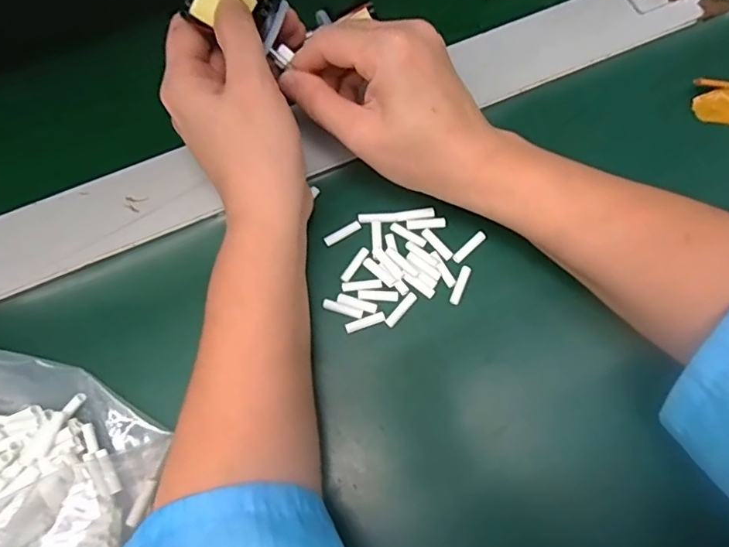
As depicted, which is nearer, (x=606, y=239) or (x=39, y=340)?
(x=606, y=239)

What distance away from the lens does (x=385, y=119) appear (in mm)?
263

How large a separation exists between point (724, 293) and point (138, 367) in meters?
0.321

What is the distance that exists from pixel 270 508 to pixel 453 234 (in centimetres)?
17.7

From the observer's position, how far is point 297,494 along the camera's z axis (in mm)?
223

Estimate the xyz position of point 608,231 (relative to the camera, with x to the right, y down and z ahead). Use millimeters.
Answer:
(122, -20, 252)

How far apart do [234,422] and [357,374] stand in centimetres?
8.0

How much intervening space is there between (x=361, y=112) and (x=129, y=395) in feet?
0.687

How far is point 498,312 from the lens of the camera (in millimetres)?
295

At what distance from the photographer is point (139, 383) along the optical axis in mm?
321

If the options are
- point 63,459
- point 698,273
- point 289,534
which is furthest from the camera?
point 63,459

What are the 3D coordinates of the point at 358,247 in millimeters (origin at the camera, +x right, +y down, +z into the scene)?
(-2, -14, 306)

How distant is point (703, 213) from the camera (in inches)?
9.75

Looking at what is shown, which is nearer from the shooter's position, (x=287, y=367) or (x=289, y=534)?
(x=289, y=534)

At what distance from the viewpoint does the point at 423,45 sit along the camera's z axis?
25.4cm

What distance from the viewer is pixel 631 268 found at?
252 millimetres

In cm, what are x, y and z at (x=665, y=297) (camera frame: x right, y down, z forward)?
(14.9, 1.2, 24.8)

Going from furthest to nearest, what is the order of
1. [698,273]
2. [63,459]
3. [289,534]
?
1. [63,459]
2. [698,273]
3. [289,534]

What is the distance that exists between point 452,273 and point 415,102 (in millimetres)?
96

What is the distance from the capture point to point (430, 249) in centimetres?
30.4

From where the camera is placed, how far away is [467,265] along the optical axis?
29.9 centimetres

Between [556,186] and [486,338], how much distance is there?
9.1 centimetres

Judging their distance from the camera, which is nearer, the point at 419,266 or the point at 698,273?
the point at 698,273
